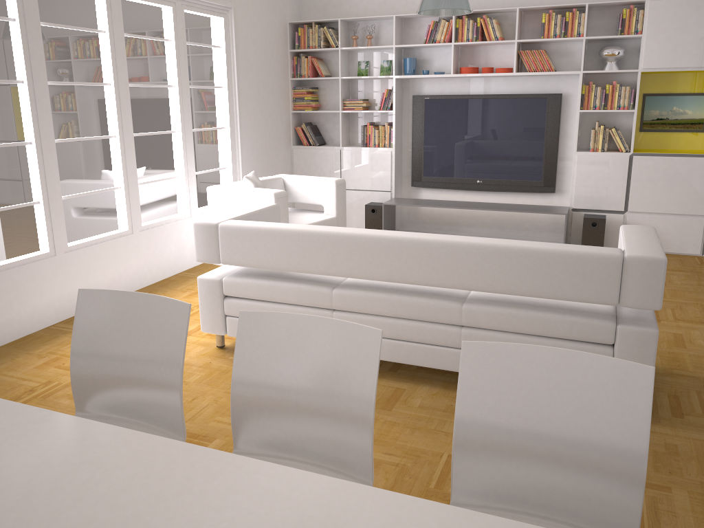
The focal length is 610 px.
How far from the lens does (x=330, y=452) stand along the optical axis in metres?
1.83

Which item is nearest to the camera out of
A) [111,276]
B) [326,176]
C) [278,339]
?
[278,339]

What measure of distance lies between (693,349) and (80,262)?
4.33 metres

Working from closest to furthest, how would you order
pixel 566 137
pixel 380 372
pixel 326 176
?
1. pixel 380 372
2. pixel 566 137
3. pixel 326 176

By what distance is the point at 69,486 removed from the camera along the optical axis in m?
1.38

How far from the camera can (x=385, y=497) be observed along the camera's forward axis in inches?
52.3

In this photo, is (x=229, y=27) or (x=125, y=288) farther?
(x=229, y=27)

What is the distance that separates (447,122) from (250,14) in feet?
8.12

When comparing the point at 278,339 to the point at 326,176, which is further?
the point at 326,176

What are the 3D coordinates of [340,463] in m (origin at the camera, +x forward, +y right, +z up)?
(1.82, -0.03, -0.63)

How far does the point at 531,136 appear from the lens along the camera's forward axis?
6.72 m

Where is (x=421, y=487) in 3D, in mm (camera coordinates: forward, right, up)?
(2530, 287, -982)

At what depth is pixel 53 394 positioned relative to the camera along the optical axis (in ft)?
11.1

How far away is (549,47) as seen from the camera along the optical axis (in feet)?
21.4

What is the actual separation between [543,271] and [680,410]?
1.04 metres

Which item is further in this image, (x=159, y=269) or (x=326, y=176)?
(x=326, y=176)

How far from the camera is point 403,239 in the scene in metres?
3.25

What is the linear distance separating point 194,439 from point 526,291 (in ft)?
5.82

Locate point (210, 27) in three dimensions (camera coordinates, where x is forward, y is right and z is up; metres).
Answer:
(5.95, -1.39, 2.19)

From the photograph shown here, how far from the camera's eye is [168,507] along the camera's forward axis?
1.30m

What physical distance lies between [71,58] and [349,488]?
4.19 meters

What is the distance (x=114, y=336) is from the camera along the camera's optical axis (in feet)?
6.90

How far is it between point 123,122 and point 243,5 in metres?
2.23
